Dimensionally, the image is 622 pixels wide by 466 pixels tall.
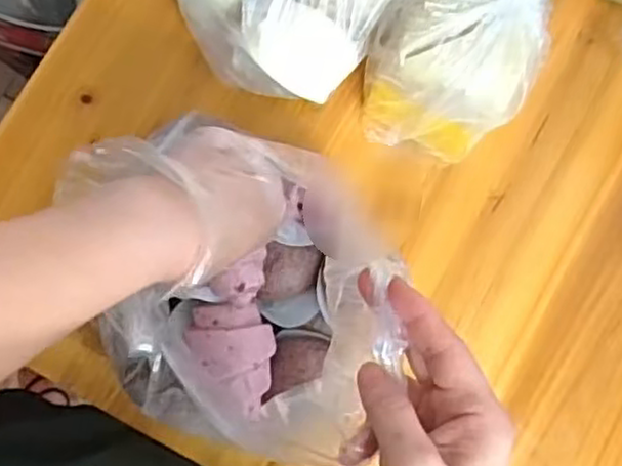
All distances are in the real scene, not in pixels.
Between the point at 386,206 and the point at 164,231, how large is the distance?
0.299m

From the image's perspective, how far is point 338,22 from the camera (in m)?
0.522

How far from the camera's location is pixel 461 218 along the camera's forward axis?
643 mm

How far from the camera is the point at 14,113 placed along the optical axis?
59.4cm

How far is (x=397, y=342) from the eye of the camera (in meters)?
0.353

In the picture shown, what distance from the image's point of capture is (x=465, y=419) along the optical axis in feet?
1.076

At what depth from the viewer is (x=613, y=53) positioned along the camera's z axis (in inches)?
26.35

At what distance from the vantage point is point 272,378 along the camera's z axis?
0.551 meters

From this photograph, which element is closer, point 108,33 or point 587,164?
point 108,33

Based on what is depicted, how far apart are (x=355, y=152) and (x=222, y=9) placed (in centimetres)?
17.0

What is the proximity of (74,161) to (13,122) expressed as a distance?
0.727ft

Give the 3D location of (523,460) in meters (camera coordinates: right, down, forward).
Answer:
(0.183, 0.197, 0.647)

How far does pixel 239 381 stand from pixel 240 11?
10.27 inches

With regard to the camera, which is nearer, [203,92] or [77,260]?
[77,260]

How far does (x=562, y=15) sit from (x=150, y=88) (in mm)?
370

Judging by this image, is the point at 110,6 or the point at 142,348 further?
the point at 110,6

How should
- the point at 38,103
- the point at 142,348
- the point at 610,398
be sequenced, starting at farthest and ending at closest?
the point at 610,398, the point at 38,103, the point at 142,348

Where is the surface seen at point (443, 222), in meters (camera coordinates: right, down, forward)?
(0.114, -0.009, 0.642)

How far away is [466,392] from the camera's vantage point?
332mm

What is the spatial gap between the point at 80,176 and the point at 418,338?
0.202 meters

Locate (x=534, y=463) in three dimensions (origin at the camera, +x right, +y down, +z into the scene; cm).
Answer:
(19.3, 19.9, 64.6)

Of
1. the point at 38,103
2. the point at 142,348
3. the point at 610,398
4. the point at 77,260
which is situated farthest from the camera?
the point at 610,398

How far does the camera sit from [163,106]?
24.10 inches
